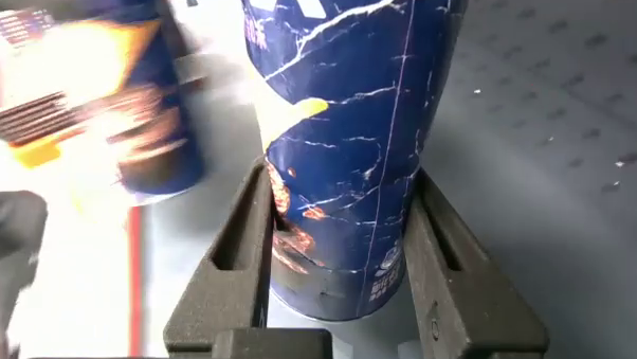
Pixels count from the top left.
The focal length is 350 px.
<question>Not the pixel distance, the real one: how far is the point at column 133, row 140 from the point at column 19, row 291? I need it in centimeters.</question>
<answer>30.3 cm</answer>
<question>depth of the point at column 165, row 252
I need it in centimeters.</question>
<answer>23.9 cm</answer>
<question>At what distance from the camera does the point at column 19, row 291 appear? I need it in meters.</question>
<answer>0.348 m</answer>
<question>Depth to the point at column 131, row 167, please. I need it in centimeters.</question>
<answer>18.6 cm</answer>
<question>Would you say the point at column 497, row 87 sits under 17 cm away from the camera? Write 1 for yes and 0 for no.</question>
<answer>0</answer>
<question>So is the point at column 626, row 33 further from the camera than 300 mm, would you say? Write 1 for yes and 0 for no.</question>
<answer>0</answer>
